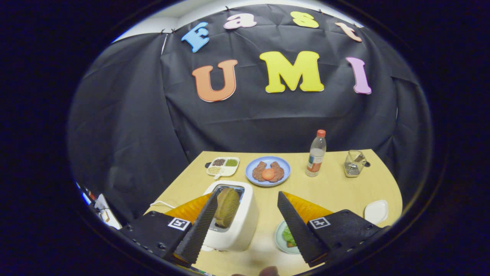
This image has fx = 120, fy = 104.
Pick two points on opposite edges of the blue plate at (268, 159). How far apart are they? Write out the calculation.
True span: about 20.8 cm
Edge pixels: (245, 171), (290, 171)
Span in pixels = 290 - 245 = 45 px
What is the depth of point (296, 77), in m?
0.60
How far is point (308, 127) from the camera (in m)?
0.71
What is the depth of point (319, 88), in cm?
58.9
